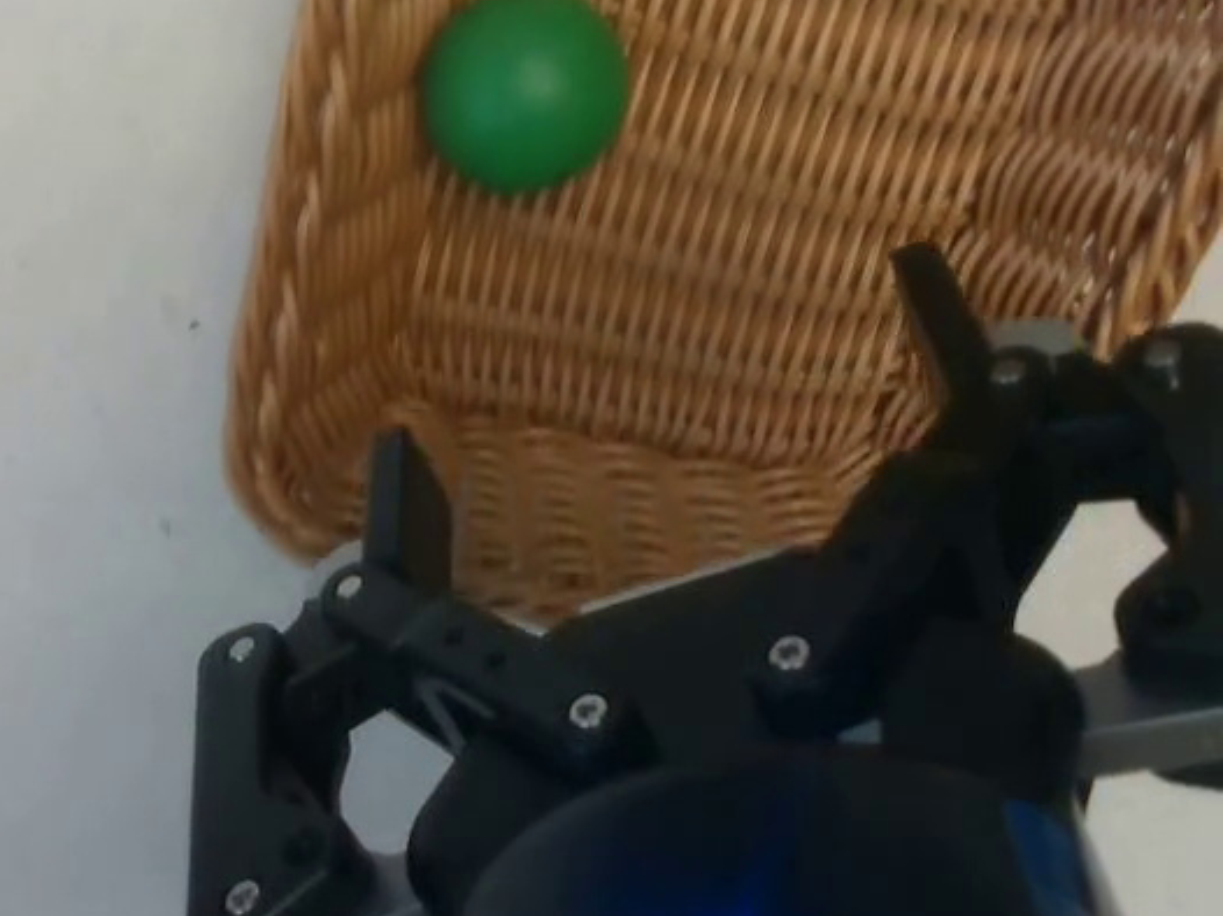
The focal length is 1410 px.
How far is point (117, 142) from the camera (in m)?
0.34
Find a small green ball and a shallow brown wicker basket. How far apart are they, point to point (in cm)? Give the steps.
Small green ball: pixel (528, 68), depth ~ 29.8 cm
Shallow brown wicker basket: pixel (647, 366), depth ~ 36.2 cm
Difference across the image ~ 6.2 cm
Depth difference = 36.2 - 29.8 = 6.4 cm
Distance = sqrt(difference across the image**2 + depth difference**2) = sqrt(6.2**2 + 6.4**2) = 8.9 cm
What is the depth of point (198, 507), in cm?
40.4
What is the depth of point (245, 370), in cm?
31.0
